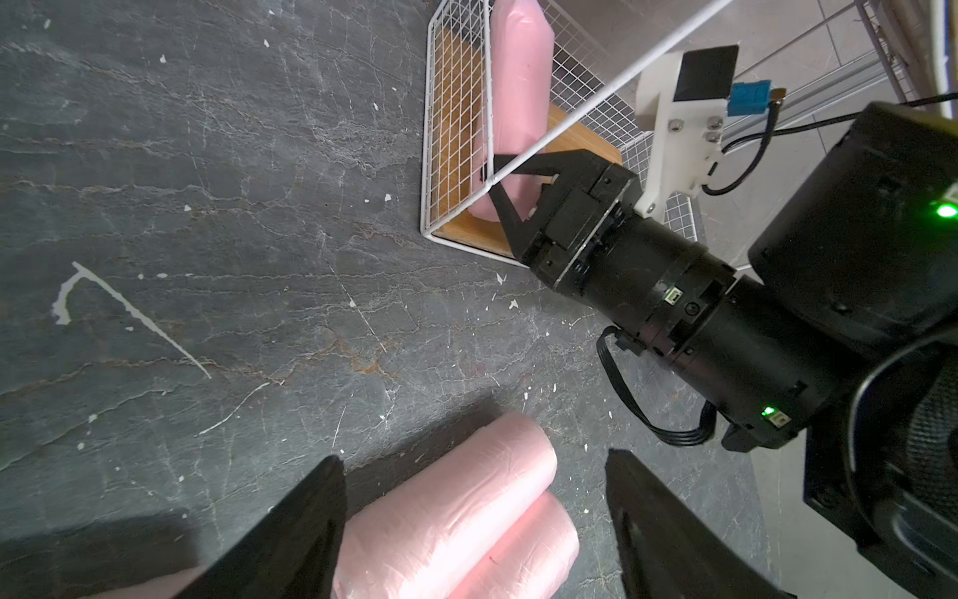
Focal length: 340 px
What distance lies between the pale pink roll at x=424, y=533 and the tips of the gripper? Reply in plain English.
I'd put it at 9.5 cm.
